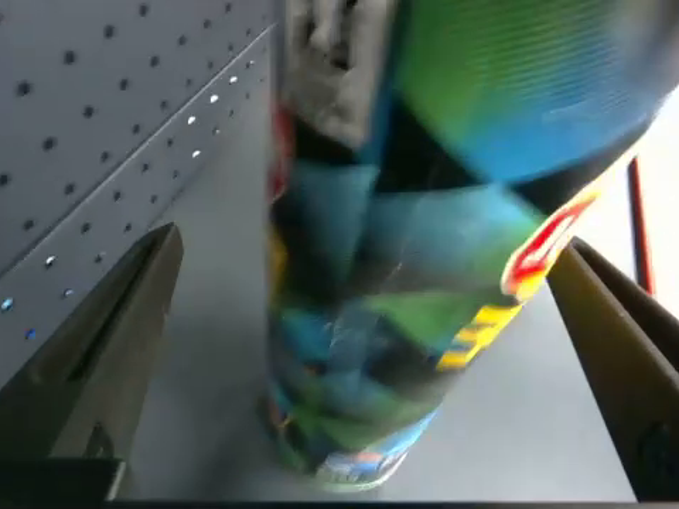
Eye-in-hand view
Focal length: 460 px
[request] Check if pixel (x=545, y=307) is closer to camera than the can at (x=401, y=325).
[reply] no
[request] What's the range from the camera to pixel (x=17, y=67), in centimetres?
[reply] Somewhere near 17.3 centimetres.
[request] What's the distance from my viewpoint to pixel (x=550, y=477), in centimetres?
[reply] Approximately 20.7 centimetres.
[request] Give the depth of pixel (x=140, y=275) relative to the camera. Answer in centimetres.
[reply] Depth: 10.2 centimetres.
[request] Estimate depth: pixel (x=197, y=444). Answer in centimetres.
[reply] Estimated at 20.4 centimetres.
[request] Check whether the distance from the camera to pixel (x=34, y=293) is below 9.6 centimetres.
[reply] no
